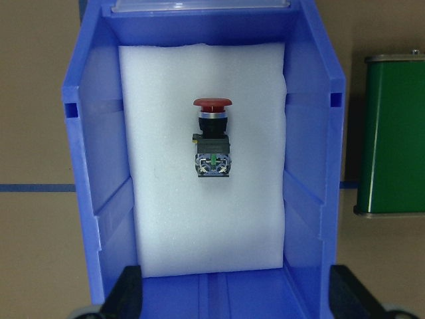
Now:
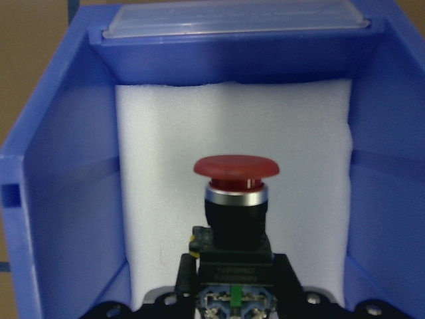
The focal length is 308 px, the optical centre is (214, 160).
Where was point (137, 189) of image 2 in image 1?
[136, 122]
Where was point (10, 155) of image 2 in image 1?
[70, 86]
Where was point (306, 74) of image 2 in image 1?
[253, 38]
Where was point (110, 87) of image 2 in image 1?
[115, 47]
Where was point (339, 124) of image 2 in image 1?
[277, 75]
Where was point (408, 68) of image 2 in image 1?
[309, 35]
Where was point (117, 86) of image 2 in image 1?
[119, 47]
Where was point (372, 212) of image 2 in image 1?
[294, 132]
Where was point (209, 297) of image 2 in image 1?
on the gripper
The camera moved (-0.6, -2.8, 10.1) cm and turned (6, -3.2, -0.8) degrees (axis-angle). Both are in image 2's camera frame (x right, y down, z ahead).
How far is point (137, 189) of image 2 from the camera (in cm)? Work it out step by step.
Same point in image 1: (136, 122)
Lens distortion: small
Corrected for the turn = (136, 122) rotated by (-6, 3.2, 0.8) degrees = (155, 154)
Disparity in y = 154 - 189 = -35 px
Pixels from centre = 154 - 160 = -6 px
Depth = (focal length * move down - pixels from centre * move ahead) / disparity = (308 * (-2.8) - (-6) * 10.1) / (-35) = (-862.4 - (-60.6)) / (-35) = -801.8 / (-35) = 22.9 cm
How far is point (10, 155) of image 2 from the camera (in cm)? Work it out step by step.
Same point in image 1: (70, 86)
Lens distortion: small
Corrected for the turn = (70, 86) rotated by (-6, 3.2, 0.8) degrees = (94, 119)
Disparity in x = 94 - 10 = 84 px
Pixels from centre = 94 - 214 = -120 px
Depth = (focal length * move right - pixels from centre * move ahead) / disparity = (308 * (-0.6) - (-120) * 10.1) / 84 = (-184.8 - (-1212)) / 84 = 1027.2 / 84 = 12.2 cm
